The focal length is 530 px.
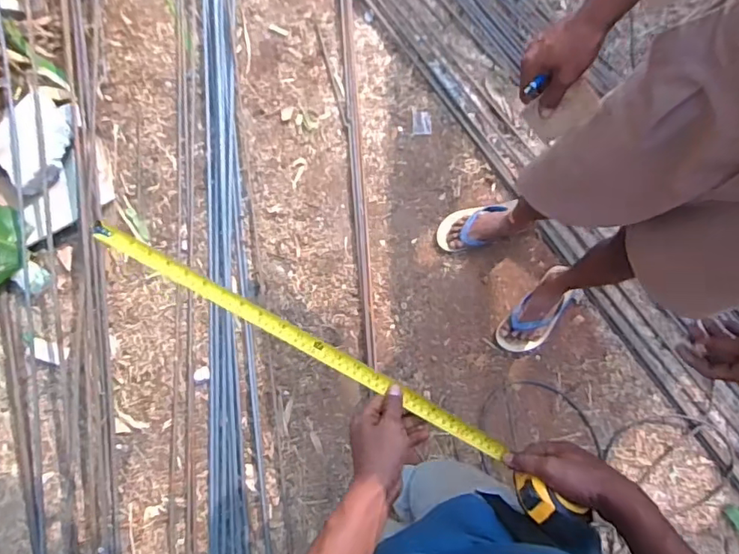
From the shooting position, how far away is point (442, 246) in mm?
1546

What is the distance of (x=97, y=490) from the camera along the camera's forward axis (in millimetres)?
1328

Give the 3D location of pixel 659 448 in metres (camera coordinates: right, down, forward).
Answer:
(0.744, 0.441, 1.432)

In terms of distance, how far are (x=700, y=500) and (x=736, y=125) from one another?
1.206 metres

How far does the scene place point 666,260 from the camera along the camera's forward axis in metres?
0.835

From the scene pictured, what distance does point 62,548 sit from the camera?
129.4 centimetres

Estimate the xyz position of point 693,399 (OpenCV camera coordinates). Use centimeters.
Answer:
(84.4, 31.9, 145.4)

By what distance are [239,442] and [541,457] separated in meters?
0.981

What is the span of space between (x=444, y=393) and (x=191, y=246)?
2.706 ft

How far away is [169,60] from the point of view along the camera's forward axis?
1672mm

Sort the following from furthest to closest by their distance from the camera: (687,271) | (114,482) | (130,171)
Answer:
(130,171), (114,482), (687,271)

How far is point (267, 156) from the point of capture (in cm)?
159.5

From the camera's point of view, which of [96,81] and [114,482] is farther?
[96,81]

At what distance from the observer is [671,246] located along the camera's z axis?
817mm

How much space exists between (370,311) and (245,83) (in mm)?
828

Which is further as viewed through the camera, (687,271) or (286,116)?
(286,116)

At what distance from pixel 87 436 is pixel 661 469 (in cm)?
149.0

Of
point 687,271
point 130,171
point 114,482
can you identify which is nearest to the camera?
point 687,271

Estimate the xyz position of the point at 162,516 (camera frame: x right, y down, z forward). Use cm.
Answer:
(-53.7, 61.9, 135.7)

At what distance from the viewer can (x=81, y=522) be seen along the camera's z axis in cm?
131.0

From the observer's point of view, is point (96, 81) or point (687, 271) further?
point (96, 81)

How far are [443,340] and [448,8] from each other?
1.137 meters

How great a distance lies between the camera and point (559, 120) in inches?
28.66
